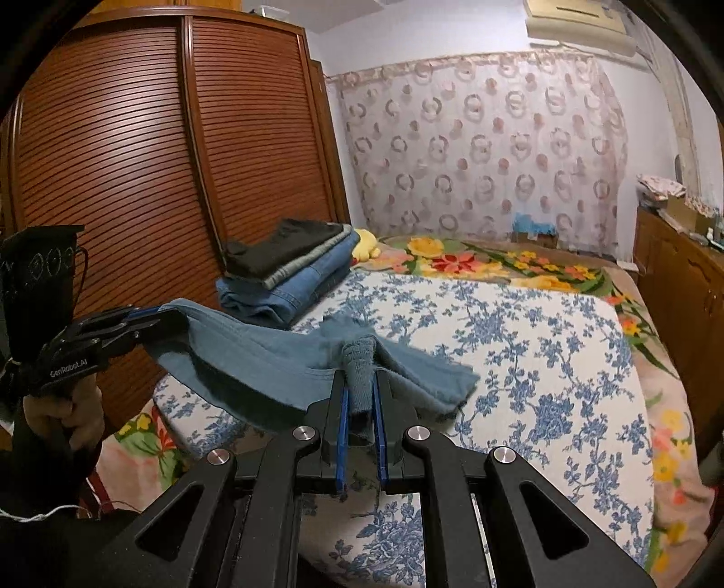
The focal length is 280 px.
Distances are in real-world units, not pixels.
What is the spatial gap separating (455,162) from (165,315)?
88.72 inches

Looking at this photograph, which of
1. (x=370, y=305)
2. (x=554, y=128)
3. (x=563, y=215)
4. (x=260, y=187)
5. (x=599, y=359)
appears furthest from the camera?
(x=563, y=215)

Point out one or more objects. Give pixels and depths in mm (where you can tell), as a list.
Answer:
- teal pants [253, 358]
- bed [521, 343]: 350 mm

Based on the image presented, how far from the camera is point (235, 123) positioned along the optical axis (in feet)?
2.747

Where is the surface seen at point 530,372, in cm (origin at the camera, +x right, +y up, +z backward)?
(21.1, -7.1, -30.3)

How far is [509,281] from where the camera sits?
1.113 metres

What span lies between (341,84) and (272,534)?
2706 millimetres

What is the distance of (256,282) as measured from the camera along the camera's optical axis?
0.486 m

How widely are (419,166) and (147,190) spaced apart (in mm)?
1971

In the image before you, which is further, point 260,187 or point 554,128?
point 554,128

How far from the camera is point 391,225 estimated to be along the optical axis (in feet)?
8.014

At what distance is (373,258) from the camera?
141.3 centimetres

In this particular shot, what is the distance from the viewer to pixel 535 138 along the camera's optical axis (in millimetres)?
1500

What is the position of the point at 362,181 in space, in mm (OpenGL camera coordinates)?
(62, 1149, -2334)

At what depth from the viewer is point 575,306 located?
38.8 cm

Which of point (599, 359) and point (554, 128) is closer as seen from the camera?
point (599, 359)

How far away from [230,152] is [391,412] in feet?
3.549

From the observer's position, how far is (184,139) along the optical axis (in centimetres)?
68.9
